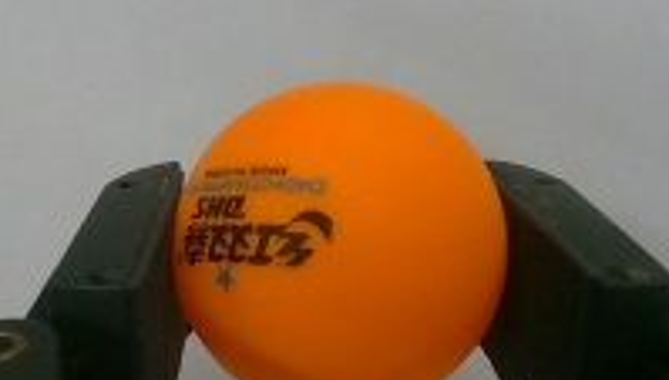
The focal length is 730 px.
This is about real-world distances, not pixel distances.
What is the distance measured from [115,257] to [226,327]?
14 mm

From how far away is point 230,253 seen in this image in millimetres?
78

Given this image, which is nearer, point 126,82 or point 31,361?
point 31,361

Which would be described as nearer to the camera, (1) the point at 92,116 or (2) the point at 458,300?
(2) the point at 458,300

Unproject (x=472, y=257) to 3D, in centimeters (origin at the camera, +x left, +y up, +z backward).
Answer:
(-1.5, -0.8, -8.2)

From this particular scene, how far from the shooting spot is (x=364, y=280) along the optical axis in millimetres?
76

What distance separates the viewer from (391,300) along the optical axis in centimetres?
7.7

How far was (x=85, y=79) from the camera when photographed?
0.577 ft

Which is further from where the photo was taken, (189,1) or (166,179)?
(189,1)

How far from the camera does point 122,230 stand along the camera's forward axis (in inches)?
3.32

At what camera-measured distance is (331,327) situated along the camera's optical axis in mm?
76

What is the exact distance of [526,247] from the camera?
8.8 cm

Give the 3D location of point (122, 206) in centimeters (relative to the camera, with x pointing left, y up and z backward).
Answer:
(2.7, -0.2, -9.2)

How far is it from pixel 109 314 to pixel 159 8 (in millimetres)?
132

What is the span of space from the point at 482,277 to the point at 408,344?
0.012 metres

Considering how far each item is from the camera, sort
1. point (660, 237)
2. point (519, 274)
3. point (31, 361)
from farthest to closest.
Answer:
point (660, 237) → point (519, 274) → point (31, 361)

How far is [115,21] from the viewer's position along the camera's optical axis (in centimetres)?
18.5

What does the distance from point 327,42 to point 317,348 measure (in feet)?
0.373

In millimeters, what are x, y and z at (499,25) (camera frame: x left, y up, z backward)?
(-38, 38, -177)

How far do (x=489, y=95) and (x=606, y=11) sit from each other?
0.037 meters

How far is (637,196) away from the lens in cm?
15.2

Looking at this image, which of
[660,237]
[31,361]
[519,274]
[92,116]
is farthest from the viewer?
[92,116]
